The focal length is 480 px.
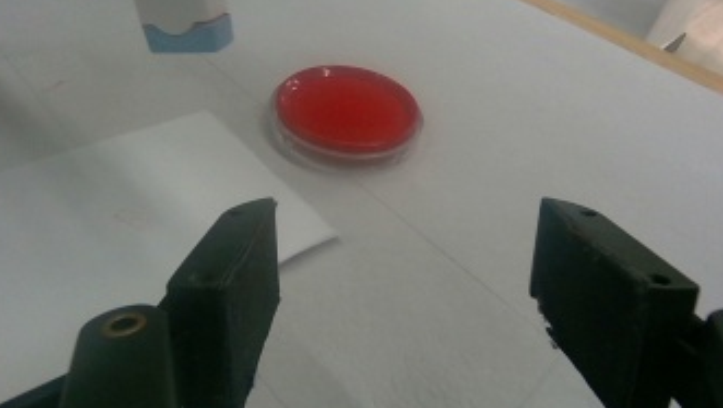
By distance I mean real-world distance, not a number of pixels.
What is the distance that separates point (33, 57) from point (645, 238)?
0.34m

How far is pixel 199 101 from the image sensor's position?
0.26m

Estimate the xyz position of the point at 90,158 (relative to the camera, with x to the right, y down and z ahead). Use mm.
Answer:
(-122, -21, 213)

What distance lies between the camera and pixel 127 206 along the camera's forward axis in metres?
0.20

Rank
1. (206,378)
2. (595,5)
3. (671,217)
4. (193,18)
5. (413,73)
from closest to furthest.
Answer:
(206,378), (193,18), (671,217), (413,73), (595,5)

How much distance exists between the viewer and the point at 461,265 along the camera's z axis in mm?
199

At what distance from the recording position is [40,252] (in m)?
0.17

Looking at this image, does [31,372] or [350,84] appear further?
[350,84]

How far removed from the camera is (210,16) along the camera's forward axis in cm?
13.7

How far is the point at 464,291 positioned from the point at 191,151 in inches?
5.53

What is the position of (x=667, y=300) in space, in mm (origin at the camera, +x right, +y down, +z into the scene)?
(43, 13, 65)

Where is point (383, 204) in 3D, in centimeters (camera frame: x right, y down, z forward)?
(1.0, 0.0, 21.9)

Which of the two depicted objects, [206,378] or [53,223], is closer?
[206,378]

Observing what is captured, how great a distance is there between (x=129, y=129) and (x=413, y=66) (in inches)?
7.05

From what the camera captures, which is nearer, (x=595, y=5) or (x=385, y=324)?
(x=385, y=324)

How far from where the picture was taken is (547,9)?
490mm

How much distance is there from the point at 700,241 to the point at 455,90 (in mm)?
156

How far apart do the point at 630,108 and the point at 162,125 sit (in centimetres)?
29.1

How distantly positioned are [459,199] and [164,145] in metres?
0.14

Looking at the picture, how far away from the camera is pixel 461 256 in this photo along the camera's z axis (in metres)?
0.20

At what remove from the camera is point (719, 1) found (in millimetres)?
2478

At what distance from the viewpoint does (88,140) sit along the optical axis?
0.726 feet

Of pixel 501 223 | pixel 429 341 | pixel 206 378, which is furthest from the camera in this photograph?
pixel 501 223
